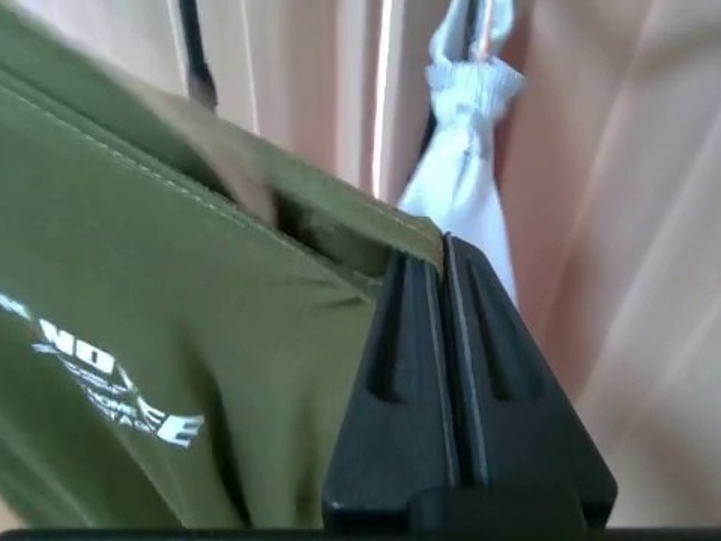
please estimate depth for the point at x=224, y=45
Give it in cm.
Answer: ~75 cm
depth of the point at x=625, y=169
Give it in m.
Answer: ~0.54 m
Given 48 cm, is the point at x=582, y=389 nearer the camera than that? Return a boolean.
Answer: False
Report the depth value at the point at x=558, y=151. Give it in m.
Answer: ~0.57 m
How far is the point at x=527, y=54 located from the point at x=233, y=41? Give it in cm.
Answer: ~45 cm
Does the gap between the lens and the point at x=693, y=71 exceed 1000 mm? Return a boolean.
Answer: False
